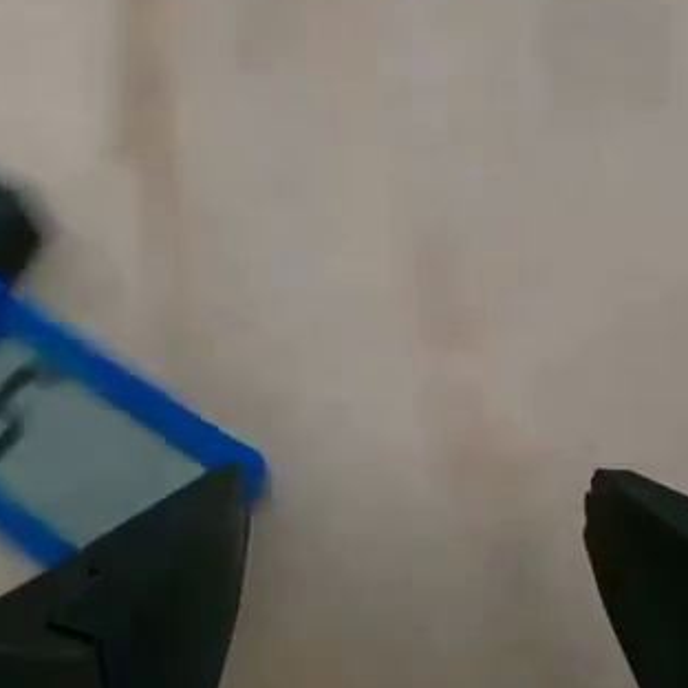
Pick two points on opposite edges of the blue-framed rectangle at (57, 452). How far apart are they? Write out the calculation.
Actual size ≈ 3.5 cm
Endpoints: (5, 531), (117, 362)
Size in the image = √((117 − 5)² + (531 − 362)²) = 203 px
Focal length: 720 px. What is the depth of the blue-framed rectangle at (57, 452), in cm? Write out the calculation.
Depth = focal length × actual size ÷ size in the image = 720 × 3.5 ÷ 203 = 12.4 cm
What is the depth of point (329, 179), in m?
0.15
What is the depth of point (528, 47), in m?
0.17
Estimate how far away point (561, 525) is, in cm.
12.7
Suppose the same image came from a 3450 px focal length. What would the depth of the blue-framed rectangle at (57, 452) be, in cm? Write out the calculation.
Depth = focal length × actual size ÷ size in the image = 3450 × 3.5 ÷ 203 = 59.5 cm
